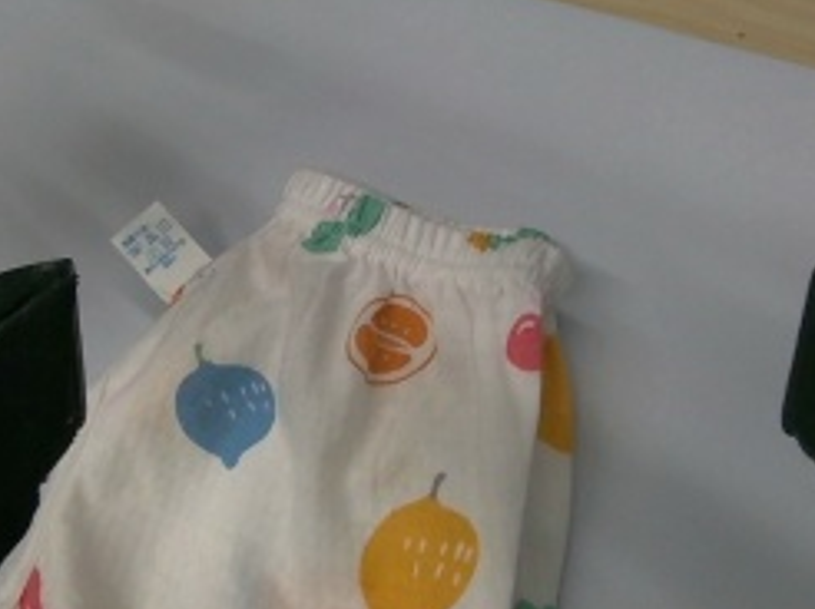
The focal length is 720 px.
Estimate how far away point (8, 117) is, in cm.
35.9
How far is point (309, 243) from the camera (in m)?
0.216
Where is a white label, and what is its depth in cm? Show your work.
Location: (160, 243)
Edge pixels: (134, 221), (187, 280)
Span in pixels = √((187 − 134)² + (280 − 221)²) = 79 px
Actual span ≈ 2.7 cm
Depth = focal length × actual span / span in pixels = 720 × 2.7 / 79 = 24.6 cm
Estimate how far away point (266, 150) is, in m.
0.288
